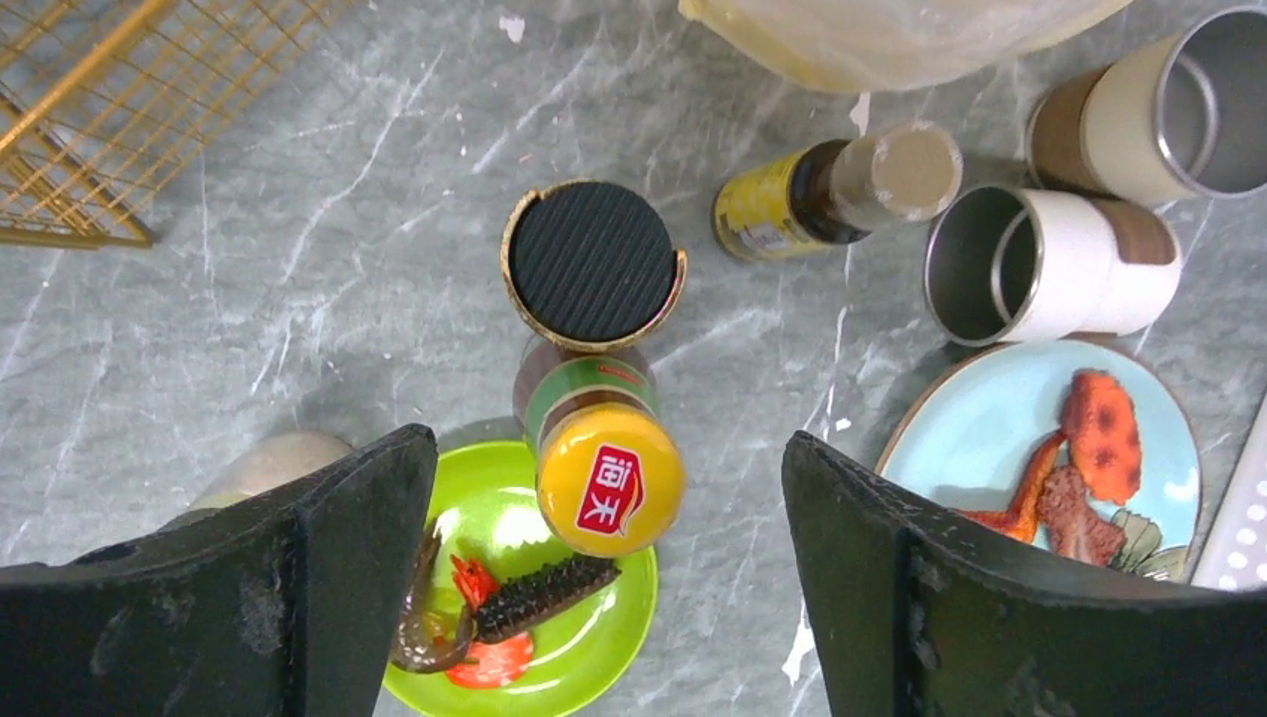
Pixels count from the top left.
**Question:** Depth of the small bottle at (803, 205) from the viewer, in mm?
**Answer:** Roughly 223 mm.

**Question:** Which one's nearer, the green plate at (587, 643) or the cap at (608, 462)?
**Answer:** The cap.

**Question:** Confirm or deny: the cap at (608, 462) is wider than 16 mm.
**Answer:** Yes.

